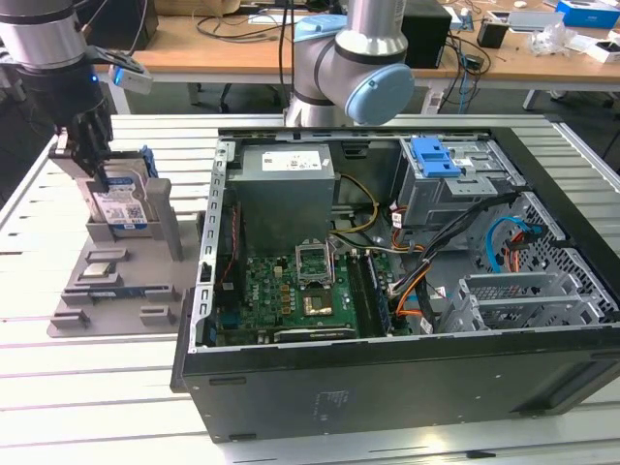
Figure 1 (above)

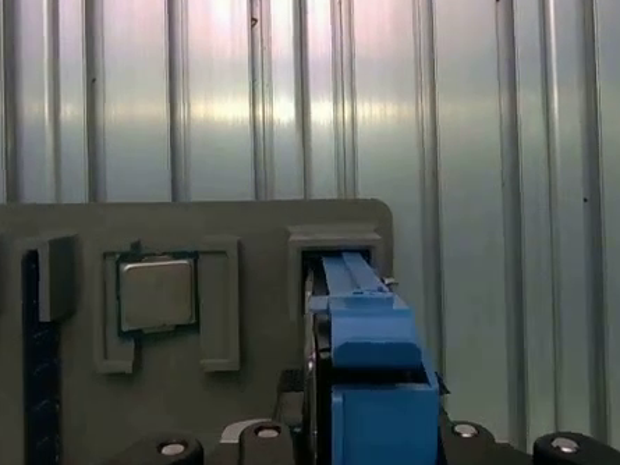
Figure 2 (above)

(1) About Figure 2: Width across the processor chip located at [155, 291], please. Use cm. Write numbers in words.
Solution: three centimetres
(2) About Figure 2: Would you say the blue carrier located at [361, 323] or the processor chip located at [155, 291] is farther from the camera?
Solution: the processor chip
